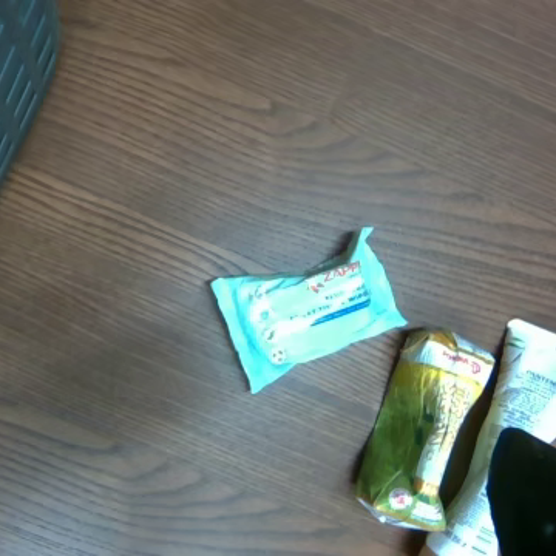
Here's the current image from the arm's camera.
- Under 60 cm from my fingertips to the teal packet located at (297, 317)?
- yes
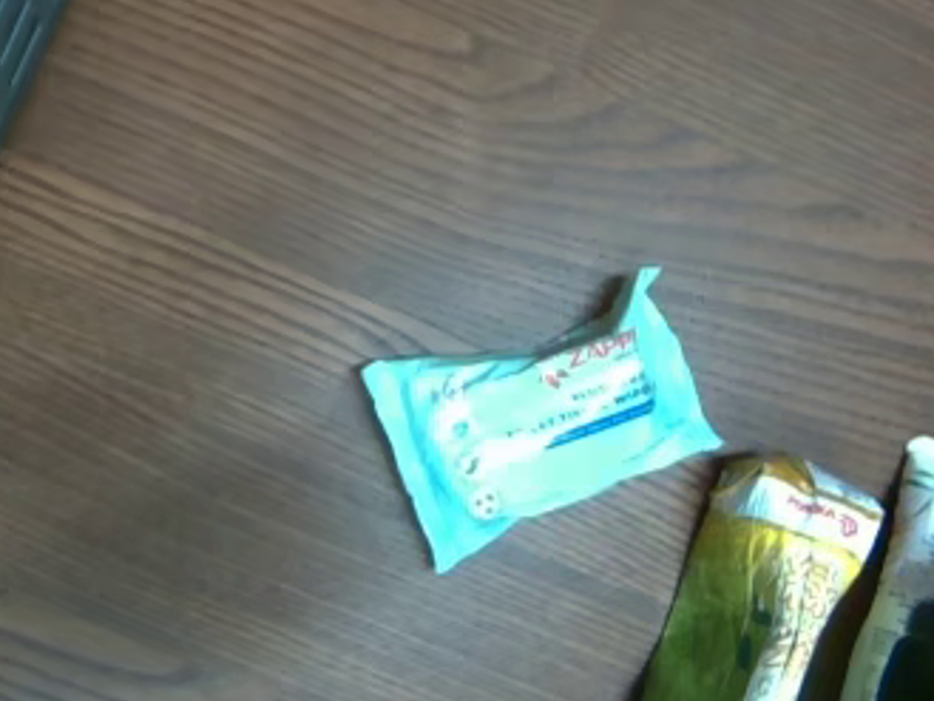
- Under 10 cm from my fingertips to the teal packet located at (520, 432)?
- no
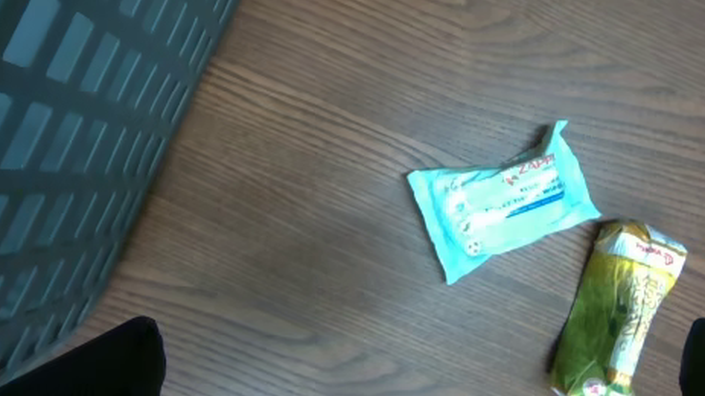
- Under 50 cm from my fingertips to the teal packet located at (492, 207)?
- yes
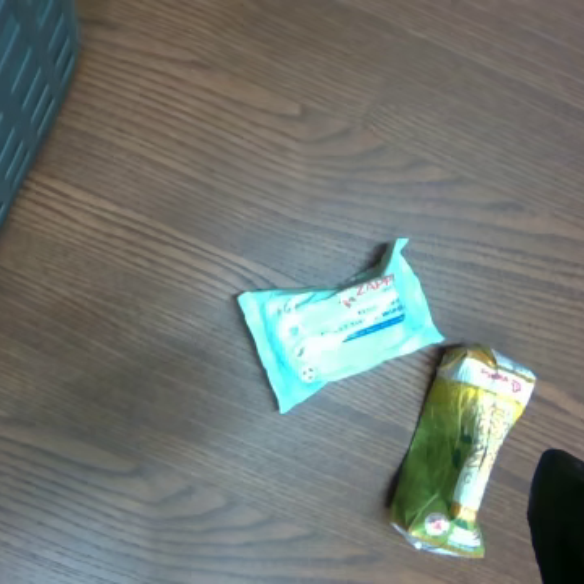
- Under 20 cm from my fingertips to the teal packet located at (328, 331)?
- no
